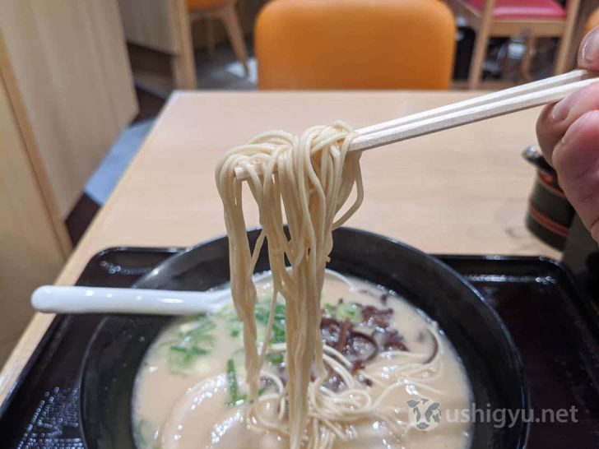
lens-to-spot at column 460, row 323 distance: 14 inches.
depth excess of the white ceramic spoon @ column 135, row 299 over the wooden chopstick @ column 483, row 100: 2 inches.
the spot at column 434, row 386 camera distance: 14 inches.
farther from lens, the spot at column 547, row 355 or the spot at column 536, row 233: The spot at column 536, row 233.
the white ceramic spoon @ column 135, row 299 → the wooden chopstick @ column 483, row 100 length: 7 inches.
